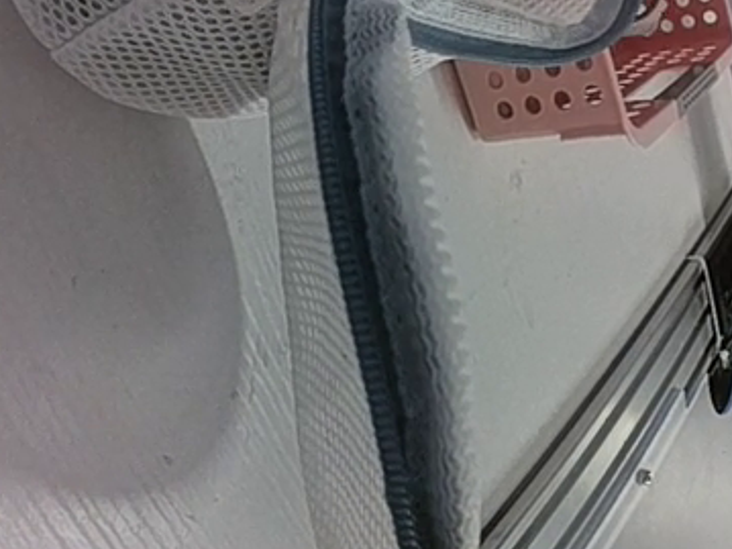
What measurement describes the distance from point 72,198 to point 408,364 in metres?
0.156

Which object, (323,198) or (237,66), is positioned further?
(237,66)

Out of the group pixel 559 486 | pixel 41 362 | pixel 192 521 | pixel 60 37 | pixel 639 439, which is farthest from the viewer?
pixel 639 439

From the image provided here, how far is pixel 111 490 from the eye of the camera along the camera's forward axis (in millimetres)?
202

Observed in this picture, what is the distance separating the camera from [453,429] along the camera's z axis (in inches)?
2.93

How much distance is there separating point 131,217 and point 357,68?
0.148 metres

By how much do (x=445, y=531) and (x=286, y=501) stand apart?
0.619ft

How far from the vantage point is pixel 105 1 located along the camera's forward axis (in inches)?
5.31

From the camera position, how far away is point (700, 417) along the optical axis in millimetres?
518

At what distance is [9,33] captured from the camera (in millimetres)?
179

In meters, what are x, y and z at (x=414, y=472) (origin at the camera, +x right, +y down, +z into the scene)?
(0.005, 0.021, 0.073)

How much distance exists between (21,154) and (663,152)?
0.453 meters

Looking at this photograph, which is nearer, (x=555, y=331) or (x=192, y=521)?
(x=192, y=521)

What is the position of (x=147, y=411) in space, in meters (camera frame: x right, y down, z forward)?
(-0.070, 0.043, 0.212)

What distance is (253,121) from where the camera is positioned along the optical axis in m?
0.242

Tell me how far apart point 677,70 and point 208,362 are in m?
0.296

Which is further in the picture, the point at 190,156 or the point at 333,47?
the point at 190,156

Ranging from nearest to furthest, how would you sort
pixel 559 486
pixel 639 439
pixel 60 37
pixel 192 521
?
pixel 60 37 → pixel 192 521 → pixel 559 486 → pixel 639 439

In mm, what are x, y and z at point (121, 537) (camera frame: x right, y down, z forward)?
(-79, 84, 203)

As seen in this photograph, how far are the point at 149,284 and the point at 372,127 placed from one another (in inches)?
6.04

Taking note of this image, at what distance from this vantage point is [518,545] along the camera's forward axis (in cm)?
33.2

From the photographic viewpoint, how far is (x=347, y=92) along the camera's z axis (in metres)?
0.080

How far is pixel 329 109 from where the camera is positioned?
79 millimetres
